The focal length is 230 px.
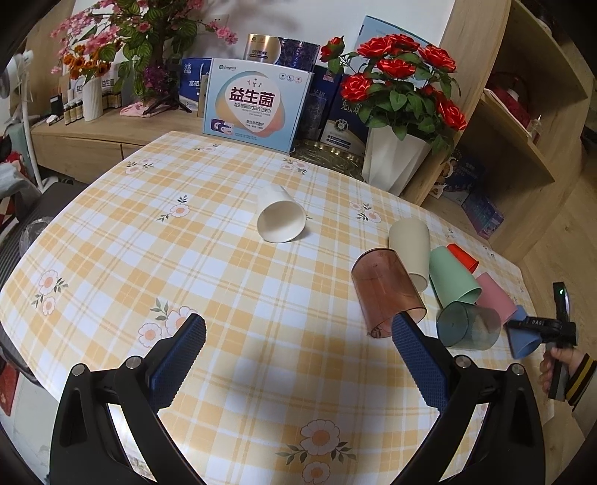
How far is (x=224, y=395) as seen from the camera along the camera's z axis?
0.549 ft

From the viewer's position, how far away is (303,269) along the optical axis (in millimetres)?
293

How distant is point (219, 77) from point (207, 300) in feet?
1.86

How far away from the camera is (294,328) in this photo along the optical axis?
0.23 m

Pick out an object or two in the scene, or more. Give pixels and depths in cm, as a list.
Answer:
- checked tablecloth (224, 297): 23.6 cm

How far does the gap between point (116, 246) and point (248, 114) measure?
0.47 m

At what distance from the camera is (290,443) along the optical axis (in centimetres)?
14.9

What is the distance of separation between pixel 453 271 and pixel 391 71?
35.6cm

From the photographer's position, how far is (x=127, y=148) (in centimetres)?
52.4

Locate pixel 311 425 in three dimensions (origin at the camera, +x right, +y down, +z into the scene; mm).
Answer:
(14, 164, 166)

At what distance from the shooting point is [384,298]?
0.736 feet

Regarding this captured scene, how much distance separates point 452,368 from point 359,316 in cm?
20.8

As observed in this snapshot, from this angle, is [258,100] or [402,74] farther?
[258,100]

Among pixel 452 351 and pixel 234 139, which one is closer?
pixel 452 351

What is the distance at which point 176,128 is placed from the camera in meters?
0.58

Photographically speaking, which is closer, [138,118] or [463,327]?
[463,327]

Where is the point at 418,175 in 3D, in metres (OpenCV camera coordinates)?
(0.318, -0.188, 0.519)

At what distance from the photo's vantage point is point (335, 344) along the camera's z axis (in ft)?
0.76
